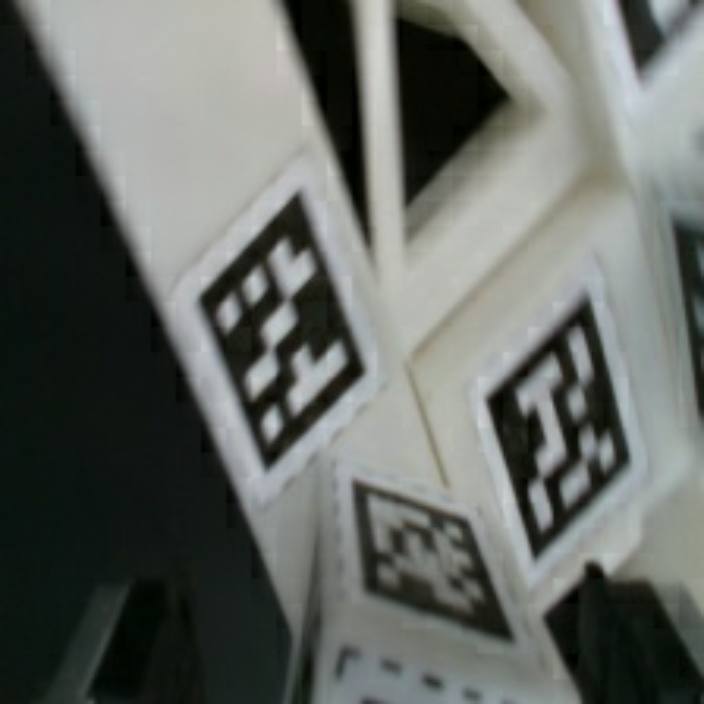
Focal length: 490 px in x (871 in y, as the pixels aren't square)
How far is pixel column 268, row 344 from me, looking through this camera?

The depth is 8.1 centimetres.

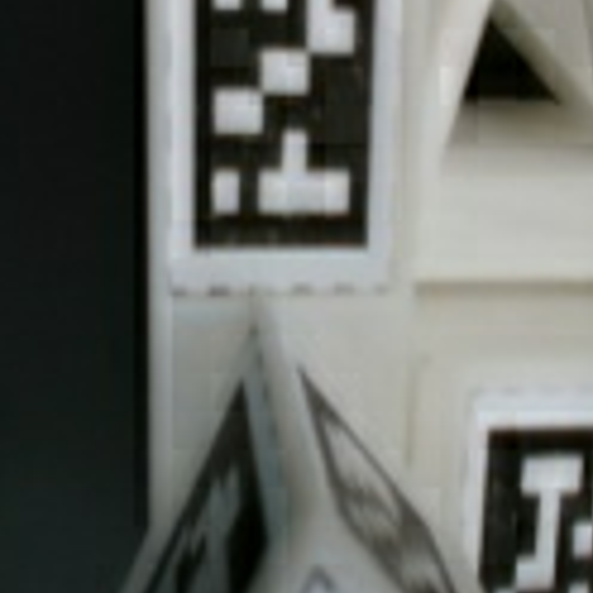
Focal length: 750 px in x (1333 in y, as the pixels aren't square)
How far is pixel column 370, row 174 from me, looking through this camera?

The depth is 8.5 centimetres.

